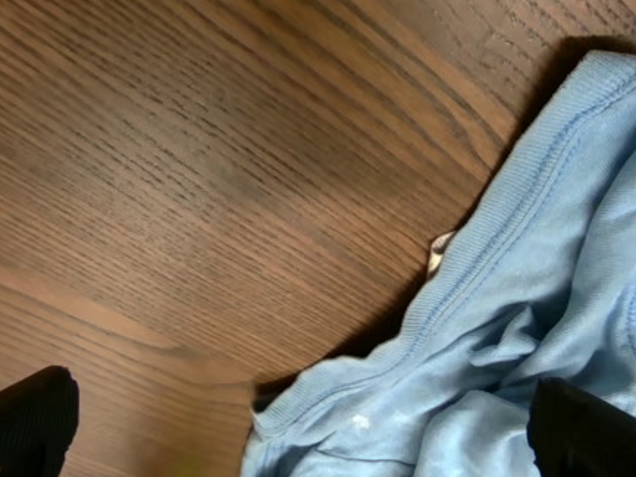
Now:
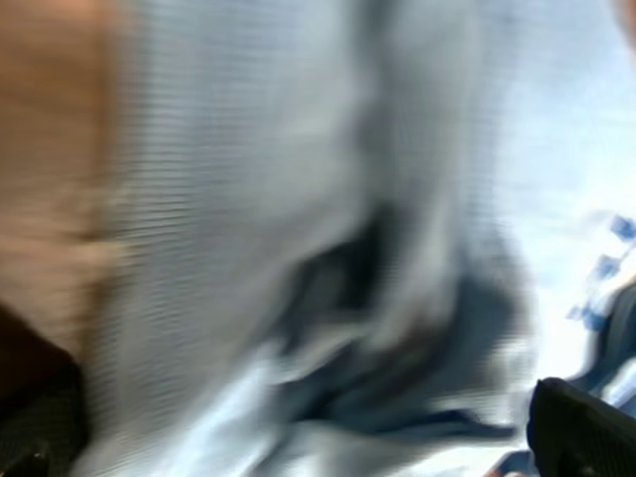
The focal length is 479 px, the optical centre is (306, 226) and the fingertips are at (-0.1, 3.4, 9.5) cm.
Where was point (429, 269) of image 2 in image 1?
[583, 335]
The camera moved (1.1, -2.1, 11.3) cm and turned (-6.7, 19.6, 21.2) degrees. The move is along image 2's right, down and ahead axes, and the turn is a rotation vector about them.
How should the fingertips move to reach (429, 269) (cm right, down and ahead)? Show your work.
Same point in image 1: (583, 335)
Lens distortion: small
Corrected for the turn = (583, 335) rotated by (6.7, -19.6, -21.2) degrees = (403, 203)
Parallax in y = 203 - 269 = -66 px
Pixels from centre = 203 - 226 = -23 px
Depth = (focal length * move down - pixels from centre * move ahead) / parallax = (479 * (-2.1) - (-23) * 11.3) / (-66) = (-1005.9 - (-259.9)) / (-66) = -746 / (-66) = 11.3 cm
Right of the camera = (x - centre x) * depth / focal length = (429 - 306) * 11.3 / 479 = 2.9 cm
Down from the camera = (y - centre y) * depth / focal length = (269 - 226) * 11.3 / 479 = 1.0 cm
Offset = (right, down, depth) - fingertips = (2.9, 1.0, 11.3) - (-0.1, 3.4, 9.5) = (3.0, -2.4, 1.8) cm
Would closing now pinch that exact spot? no
